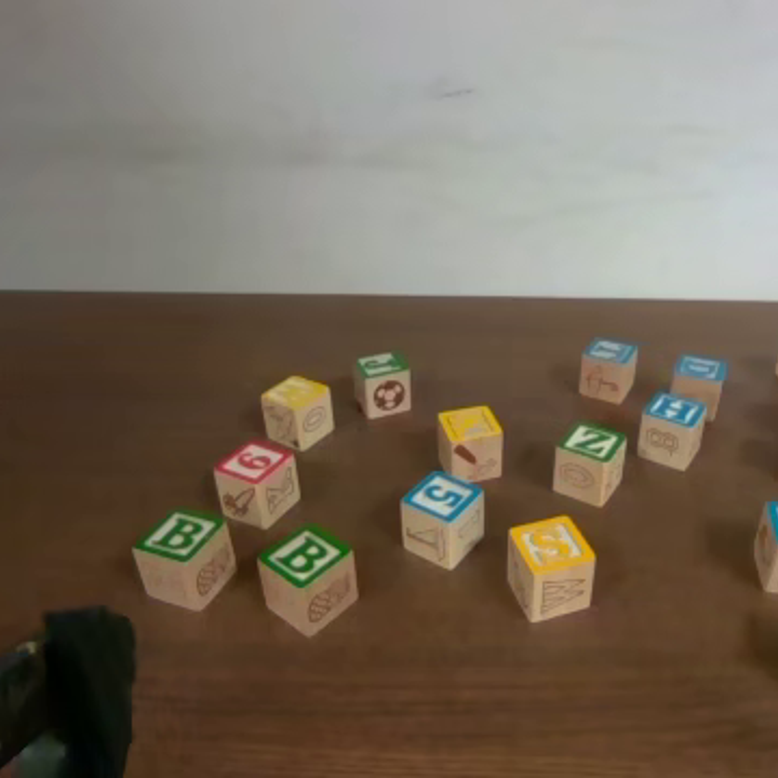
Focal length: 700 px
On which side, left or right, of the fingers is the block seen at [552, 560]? Right for the block seen at [552, 560].
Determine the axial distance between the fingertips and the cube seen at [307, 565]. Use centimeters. Estimated 16.6cm.
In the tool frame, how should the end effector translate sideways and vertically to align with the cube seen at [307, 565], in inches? Aligning the claw with the cube seen at [307, 565] in the gripper's frame takes 2.9in to the left and 5.0in down.
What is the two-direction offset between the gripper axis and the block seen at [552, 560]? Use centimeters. Aligning the claw with the block seen at [552, 560] in the gripper's frame takes 3.2cm to the right and 12.7cm down.
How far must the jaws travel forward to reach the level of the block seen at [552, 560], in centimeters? Looks like 16.9cm.
